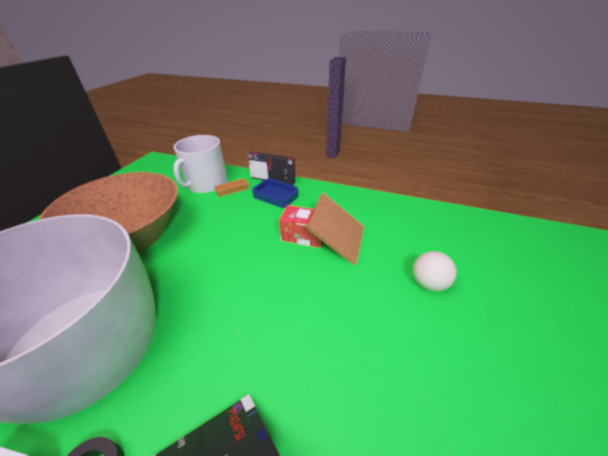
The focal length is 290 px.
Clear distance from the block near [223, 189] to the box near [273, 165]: 0.025 meters
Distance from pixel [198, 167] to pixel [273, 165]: 0.158 meters
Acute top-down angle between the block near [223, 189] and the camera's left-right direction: 27 degrees
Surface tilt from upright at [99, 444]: 90 degrees
